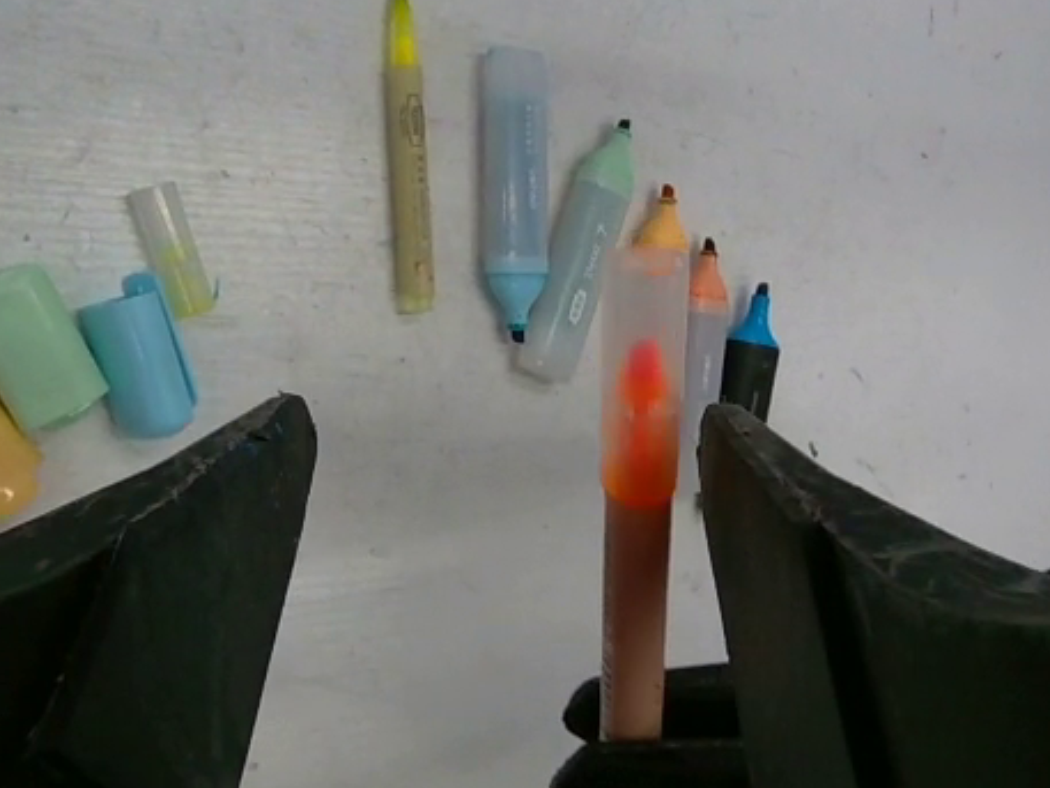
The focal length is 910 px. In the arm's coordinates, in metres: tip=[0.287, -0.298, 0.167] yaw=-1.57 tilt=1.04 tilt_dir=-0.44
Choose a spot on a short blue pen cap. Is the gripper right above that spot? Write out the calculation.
Short blue pen cap: at (129, 329)
Spot straight below the gripper: (226, 378)
Offset right in the picture ≈ -0.031 m
Offset up in the picture ≈ 0.015 m
Picture right, in the arm's axes = (cos(yaw), sin(yaw)) = (cos(-1.57), sin(-1.57)) = (0.001, -1.000)
Picture up, in the arm's axes = (-sin(yaw), cos(yaw)) = (1.000, 0.001)
Move = offset right * picture right + offset up * picture up = -0.031 * (0.001, -1.000) + 0.015 * (1.000, 0.001) = (0.015, 0.031) m
Goal = tip + move = (0.287, -0.298) + (0.015, 0.031) = (0.302, -0.267) m
Distance to move = sqrt(0.015^2 + 0.031^2) = 0.034 m
Lined up (within 0.02 m)? 0.034 >= 0.02, so no
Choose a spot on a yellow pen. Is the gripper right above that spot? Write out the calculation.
Yellow pen: at (405, 76)
Spot straight below the gripper: (226, 378)
Offset right in the picture ≈ 0.053 m
Offset up in the picture ≈ 0.097 m
Picture right, in the arm's axes = (cos(yaw), sin(yaw)) = (cos(-1.57), sin(-1.57)) = (0.001, -1.000)
Picture up, in the arm's axes = (-sin(yaw), cos(yaw)) = (1.000, 0.001)
Move = offset right * picture right + offset up * picture up = 0.053 * (0.001, -1.000) + 0.097 * (1.000, 0.001) = (0.097, -0.053) m
Goal = tip + move = (0.287, -0.298) + (0.097, -0.053) = (0.384, -0.351) m
Distance to move = sqrt(0.097^2 + (-0.053)^2) = 0.111 m
Lined up (within 0.02 m)? 0.111 >= 0.02, so no
